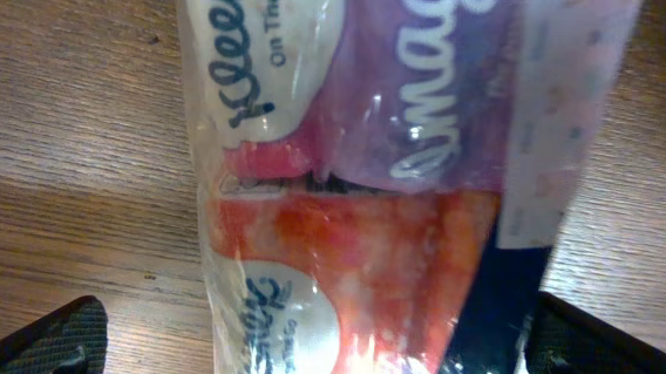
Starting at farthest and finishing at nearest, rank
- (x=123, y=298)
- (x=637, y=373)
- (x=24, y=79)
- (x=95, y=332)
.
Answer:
(x=123, y=298) → (x=24, y=79) → (x=95, y=332) → (x=637, y=373)

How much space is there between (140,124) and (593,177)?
0.142 meters

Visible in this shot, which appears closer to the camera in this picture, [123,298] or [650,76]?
[650,76]

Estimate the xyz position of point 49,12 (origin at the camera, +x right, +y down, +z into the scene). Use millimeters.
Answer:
(-79, -49, 105)

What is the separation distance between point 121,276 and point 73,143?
0.163 ft

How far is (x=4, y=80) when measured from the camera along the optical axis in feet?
0.368

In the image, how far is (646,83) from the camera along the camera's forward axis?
107 millimetres

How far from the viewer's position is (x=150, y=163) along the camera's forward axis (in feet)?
0.397

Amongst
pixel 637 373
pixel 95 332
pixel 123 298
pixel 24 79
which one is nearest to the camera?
pixel 637 373

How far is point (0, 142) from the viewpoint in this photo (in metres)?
0.120

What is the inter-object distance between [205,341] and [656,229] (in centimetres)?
16.5

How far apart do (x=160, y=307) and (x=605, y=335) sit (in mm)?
137

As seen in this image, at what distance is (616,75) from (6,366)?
6.07 inches

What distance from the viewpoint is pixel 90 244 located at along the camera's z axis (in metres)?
0.133

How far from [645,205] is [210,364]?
0.545ft

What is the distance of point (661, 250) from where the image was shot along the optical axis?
0.417ft

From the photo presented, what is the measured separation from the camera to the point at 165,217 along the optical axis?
0.128 m

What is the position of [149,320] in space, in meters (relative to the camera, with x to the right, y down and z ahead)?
(-0.070, 0.051, 0.145)

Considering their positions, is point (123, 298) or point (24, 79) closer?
point (24, 79)

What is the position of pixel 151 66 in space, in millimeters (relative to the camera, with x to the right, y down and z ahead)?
(-53, -35, 110)

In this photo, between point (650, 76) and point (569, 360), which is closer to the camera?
point (569, 360)

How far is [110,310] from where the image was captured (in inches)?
5.64

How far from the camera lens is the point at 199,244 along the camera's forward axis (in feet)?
0.427
